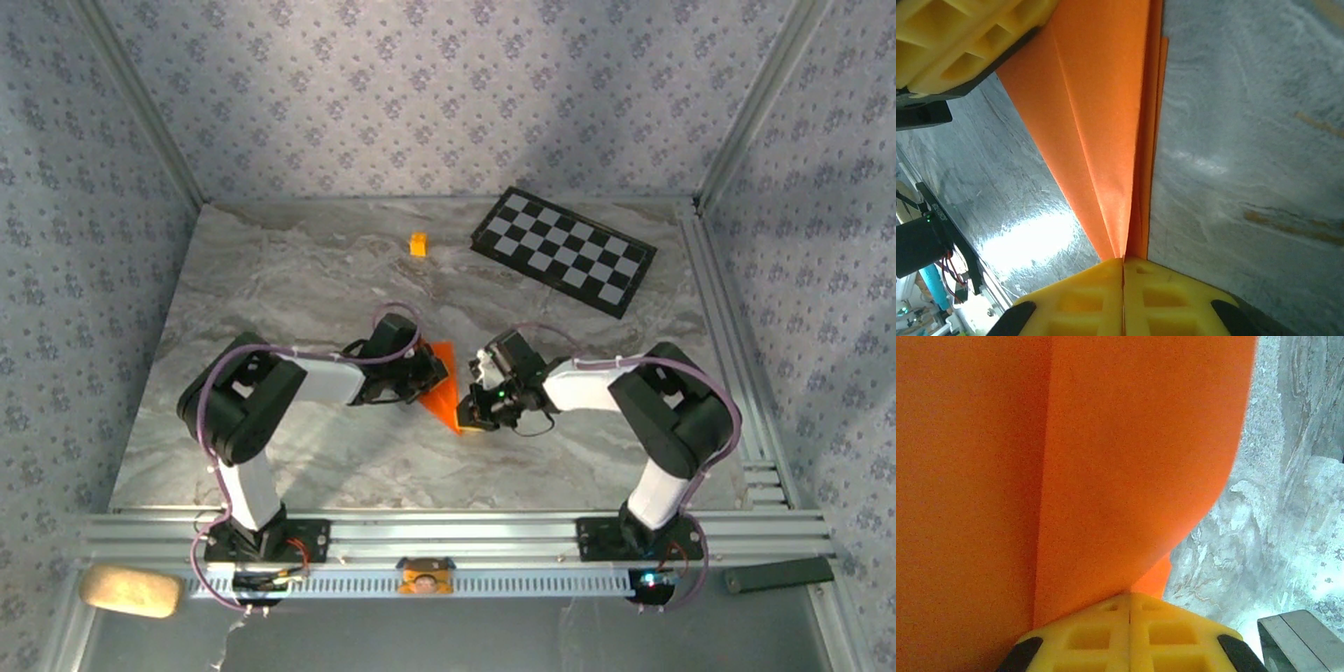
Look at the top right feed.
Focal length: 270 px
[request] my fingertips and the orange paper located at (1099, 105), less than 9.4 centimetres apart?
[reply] yes
